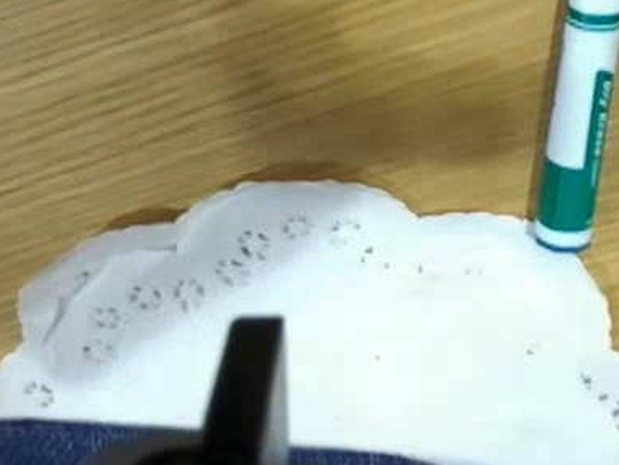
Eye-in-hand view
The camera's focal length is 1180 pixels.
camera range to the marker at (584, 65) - 35.6 cm.
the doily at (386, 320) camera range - 42.8 cm.
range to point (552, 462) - 45.3 cm.
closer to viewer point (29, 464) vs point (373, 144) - Point (373, 144).
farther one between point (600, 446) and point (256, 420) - Point (600, 446).
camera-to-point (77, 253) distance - 42.4 cm.
